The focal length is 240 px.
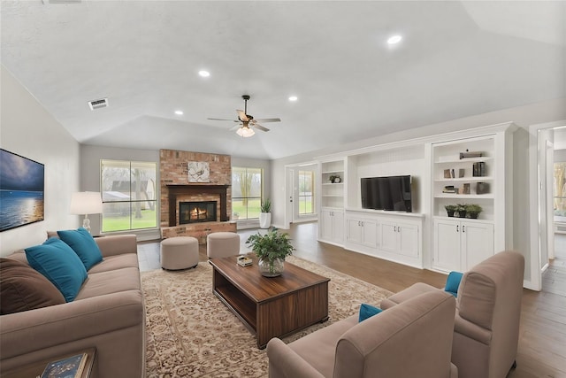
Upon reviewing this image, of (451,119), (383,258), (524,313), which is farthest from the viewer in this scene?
(383,258)

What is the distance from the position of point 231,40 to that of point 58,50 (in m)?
1.56

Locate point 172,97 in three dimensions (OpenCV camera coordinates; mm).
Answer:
(-1961, -1623, 4203)

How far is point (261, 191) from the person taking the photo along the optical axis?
903 centimetres

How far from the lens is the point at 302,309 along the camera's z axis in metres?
2.38

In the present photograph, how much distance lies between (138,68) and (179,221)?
4.83 meters

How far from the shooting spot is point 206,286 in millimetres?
3461

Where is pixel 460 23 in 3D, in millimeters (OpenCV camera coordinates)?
(1874, -1748, 2494)

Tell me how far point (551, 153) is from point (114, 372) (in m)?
7.09

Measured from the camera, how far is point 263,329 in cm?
215

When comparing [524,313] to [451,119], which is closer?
[524,313]

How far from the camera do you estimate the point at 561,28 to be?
7.92 feet

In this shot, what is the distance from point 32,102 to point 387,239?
591cm

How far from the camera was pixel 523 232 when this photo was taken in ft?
11.3

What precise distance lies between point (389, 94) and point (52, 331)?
4.65 metres

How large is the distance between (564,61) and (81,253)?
19.7 ft

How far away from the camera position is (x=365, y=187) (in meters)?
5.45

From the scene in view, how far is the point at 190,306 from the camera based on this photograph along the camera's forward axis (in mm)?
2873

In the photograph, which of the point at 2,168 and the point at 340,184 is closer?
the point at 2,168

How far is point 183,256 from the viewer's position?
4098 millimetres

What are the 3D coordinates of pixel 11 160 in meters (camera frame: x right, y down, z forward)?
(-2.55, -0.27, 2.21)

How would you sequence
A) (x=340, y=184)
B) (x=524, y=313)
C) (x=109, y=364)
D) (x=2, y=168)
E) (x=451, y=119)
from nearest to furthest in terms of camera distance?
(x=109, y=364) < (x=2, y=168) < (x=524, y=313) < (x=451, y=119) < (x=340, y=184)

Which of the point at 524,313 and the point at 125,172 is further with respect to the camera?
the point at 125,172
